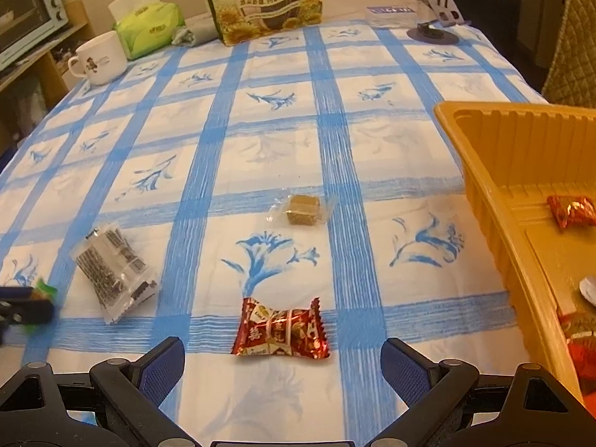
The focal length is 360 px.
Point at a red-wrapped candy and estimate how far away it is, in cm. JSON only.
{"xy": [292, 332], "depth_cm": 19.8}
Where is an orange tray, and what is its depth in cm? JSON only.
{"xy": [521, 153], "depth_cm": 23.4}
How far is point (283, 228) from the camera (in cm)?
26.4
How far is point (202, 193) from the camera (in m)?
0.303
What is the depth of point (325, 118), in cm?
34.9
